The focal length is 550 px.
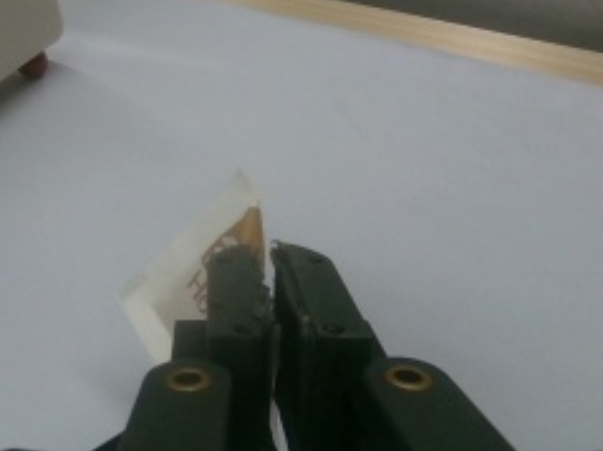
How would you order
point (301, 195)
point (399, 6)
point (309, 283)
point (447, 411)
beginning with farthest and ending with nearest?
point (399, 6) > point (301, 195) > point (309, 283) > point (447, 411)

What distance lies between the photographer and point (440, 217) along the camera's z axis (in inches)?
8.93

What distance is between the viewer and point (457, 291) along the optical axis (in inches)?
8.00

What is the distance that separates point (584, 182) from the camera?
247 millimetres

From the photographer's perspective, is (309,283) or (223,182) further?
(223,182)

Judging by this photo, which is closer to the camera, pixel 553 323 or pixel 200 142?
pixel 553 323

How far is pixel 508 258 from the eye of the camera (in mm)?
215

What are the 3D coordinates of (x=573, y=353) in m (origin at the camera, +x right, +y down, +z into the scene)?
(0.086, 0.042, 0.190)

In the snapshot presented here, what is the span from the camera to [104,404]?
0.531 ft

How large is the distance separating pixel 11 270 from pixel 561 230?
0.210m

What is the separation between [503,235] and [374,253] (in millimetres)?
50

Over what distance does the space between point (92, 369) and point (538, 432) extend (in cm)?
13.8

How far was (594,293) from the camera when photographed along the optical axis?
20.7 centimetres

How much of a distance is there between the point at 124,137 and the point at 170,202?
5.0 cm

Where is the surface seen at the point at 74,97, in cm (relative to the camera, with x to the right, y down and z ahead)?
(-11.6, -6.6, 26.9)

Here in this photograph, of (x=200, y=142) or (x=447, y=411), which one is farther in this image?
(x=200, y=142)

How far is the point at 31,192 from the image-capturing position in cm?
22.1

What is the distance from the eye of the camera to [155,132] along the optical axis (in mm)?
254

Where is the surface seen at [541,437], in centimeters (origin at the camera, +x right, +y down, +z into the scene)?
(6.9, 6.2, 16.9)

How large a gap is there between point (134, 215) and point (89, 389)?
7.7 cm

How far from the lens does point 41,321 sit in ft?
0.589

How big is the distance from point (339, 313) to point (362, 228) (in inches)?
5.52

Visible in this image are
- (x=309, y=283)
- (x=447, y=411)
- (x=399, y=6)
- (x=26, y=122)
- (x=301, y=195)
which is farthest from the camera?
(x=399, y=6)
